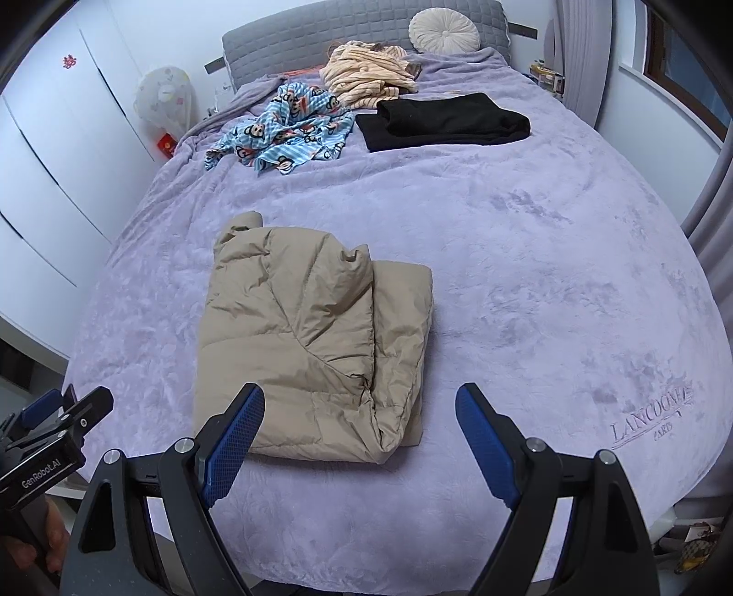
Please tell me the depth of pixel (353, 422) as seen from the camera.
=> Around 0.266 m.
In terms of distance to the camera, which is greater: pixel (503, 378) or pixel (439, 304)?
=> Pixel (439, 304) is farther.
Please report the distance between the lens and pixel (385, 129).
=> The camera is 0.633 m from pixel (385, 129).
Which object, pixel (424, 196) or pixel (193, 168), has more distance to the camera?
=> That would be pixel (193, 168).
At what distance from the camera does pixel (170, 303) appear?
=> Estimated at 0.496 m.
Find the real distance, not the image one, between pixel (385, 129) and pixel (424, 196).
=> Around 0.291 m.
